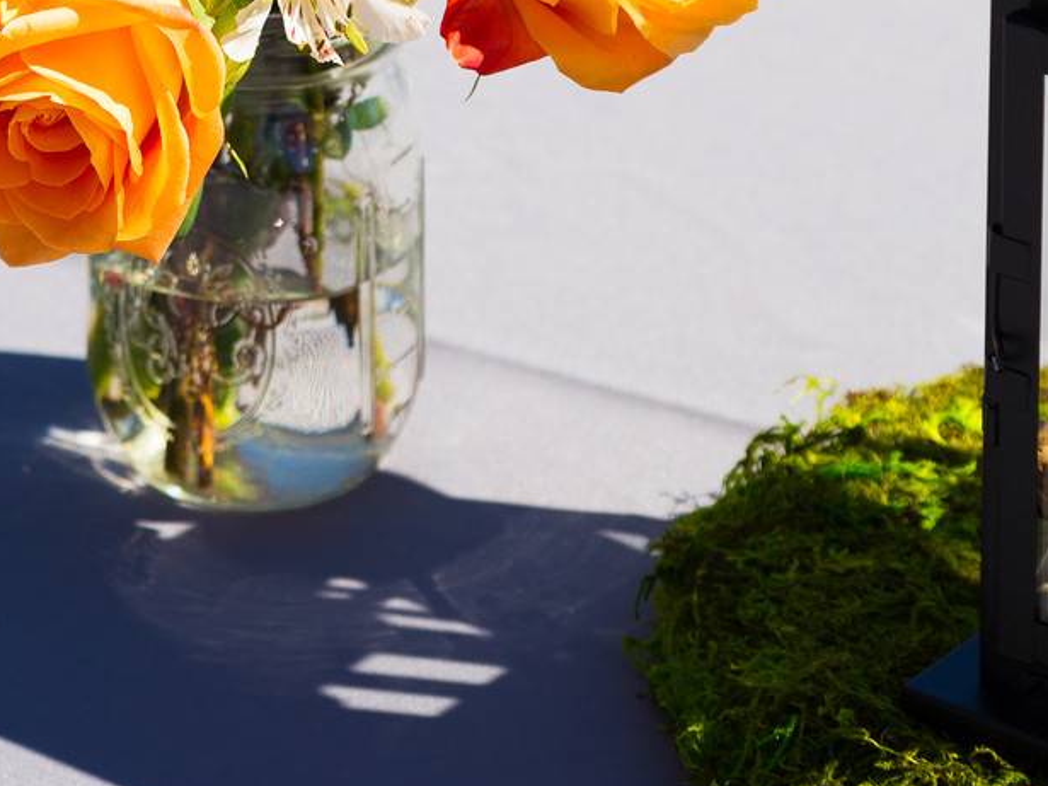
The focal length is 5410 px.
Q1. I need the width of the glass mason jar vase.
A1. Around 9 cm.

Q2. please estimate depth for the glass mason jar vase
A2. Around 146 cm.

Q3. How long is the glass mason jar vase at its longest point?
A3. Around 13 cm.

